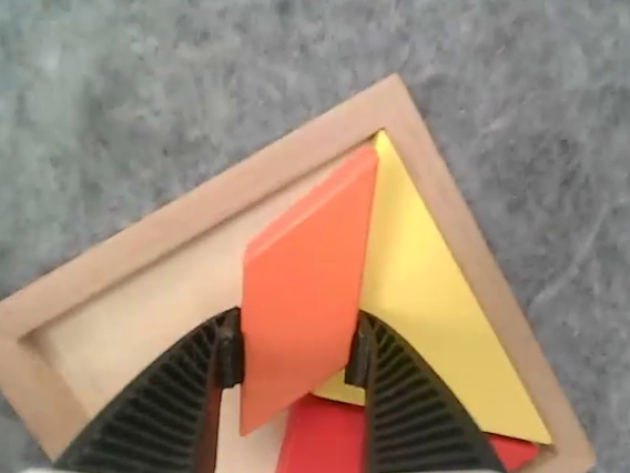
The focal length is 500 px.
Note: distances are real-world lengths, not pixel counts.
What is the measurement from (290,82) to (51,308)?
0.270 ft

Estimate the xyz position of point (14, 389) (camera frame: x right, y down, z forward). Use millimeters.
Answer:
(-75, 38, 124)

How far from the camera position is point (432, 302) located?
13.7 cm

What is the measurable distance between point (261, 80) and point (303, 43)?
0.56 inches

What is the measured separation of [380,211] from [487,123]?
0.128 ft

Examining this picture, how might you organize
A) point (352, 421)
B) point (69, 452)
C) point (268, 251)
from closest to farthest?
point (69, 452) < point (268, 251) < point (352, 421)

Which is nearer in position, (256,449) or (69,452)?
(69,452)

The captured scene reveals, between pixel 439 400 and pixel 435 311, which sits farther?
pixel 435 311

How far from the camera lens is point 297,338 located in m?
0.118

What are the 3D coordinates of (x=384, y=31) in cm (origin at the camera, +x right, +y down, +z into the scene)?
(1.8, -5.3, 13.3)

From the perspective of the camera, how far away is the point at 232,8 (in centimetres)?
12.7

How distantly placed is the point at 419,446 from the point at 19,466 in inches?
4.33

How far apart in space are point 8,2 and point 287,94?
2.78 inches

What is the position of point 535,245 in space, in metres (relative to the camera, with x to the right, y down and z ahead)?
(0.062, 0.003, 0.146)

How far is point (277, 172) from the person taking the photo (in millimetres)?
125

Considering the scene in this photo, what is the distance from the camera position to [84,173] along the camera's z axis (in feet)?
0.412

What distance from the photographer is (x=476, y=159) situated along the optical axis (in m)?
0.141

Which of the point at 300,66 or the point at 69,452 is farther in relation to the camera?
the point at 300,66

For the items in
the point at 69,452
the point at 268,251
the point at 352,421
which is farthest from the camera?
the point at 352,421

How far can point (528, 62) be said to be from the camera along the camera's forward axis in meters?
0.140

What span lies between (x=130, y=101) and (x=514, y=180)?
0.105 m

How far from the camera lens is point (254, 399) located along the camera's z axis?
121 millimetres

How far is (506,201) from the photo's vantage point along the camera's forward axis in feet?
0.470
